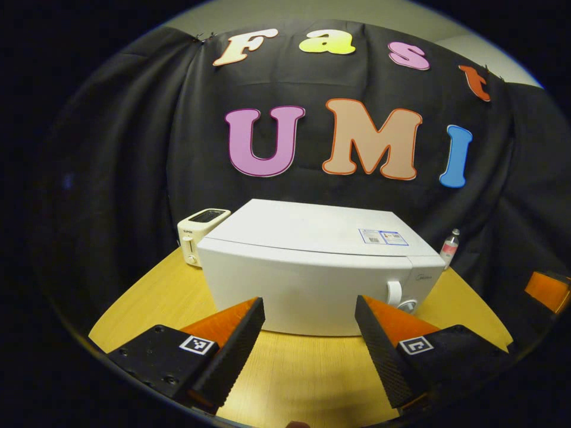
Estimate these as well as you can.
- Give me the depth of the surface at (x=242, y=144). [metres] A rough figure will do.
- Its depth is about 0.67 metres.
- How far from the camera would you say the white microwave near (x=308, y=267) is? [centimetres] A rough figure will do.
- Estimated at 24 centimetres.
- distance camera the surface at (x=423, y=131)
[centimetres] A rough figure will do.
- That's 49 centimetres.
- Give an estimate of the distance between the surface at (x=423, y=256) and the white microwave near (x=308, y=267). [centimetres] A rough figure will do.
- That's roughly 18 centimetres.
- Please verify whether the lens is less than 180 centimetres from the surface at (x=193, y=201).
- yes
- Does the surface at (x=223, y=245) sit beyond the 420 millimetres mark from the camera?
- no
